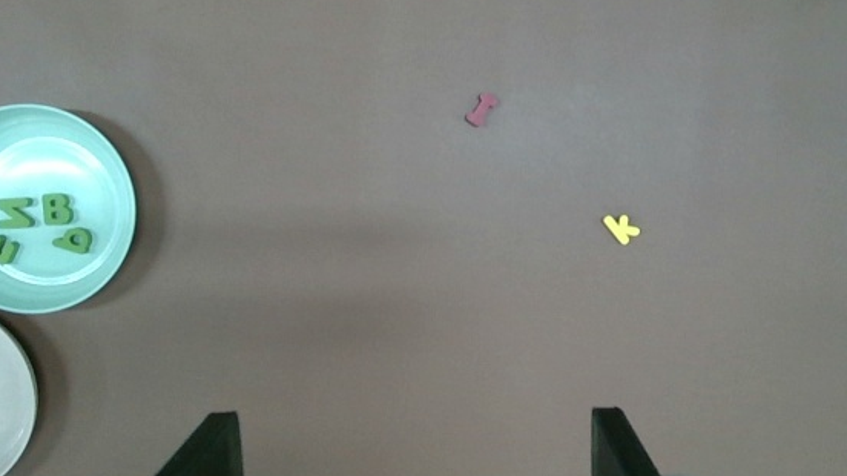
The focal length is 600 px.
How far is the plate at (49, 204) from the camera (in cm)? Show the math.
Real size ≈ 19.4 cm
Edges: (49, 106), (49, 310)
Size in pixels = 310 − 106 = 204 px
Depth = focal length × real size / size in pixels = 600 × 19.4 / 204 = 57.1 cm
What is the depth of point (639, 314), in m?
0.60
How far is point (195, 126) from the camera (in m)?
0.58
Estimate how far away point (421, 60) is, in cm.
58.2
